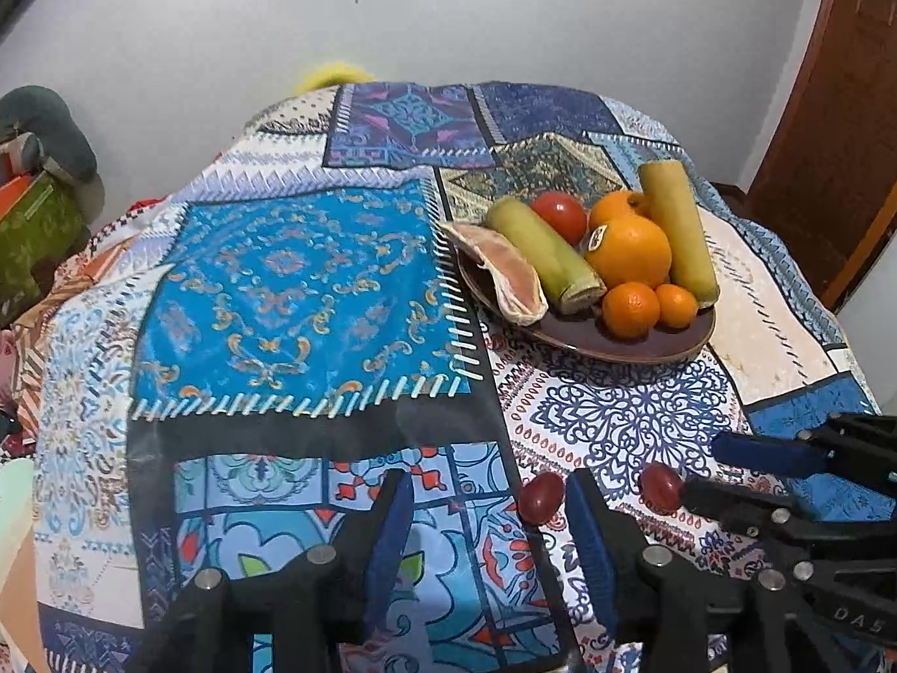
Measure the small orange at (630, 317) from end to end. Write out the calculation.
True size ≈ 3.5 cm
Edges: (630, 282), (630, 339)
Size in the image = 339 - 282 = 57 px
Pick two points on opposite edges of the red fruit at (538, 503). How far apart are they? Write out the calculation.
True size ≈ 2.6 cm
Edges: (531, 525), (549, 472)
Size in the image = √((549 - 531)² + (525 - 472)²) = 56 px
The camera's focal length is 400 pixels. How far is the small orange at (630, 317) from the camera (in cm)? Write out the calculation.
Depth = focal length · true size / size in the image = 400 · 3.5 / 57 = 24.6 cm
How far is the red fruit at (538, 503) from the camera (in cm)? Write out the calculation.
Depth = focal length · true size / size in the image = 400 · 2.6 / 56 = 18.6 cm
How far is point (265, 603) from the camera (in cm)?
6.3
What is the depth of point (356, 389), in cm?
21.2
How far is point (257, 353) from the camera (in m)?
0.21
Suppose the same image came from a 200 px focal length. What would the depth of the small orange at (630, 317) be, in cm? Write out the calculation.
Depth = focal length · true size / size in the image = 200 · 3.5 / 57 = 12.3 cm
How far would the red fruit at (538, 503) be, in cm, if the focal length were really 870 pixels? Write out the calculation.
Depth = focal length · true size / size in the image = 870 · 2.6 / 56 = 40.4 cm
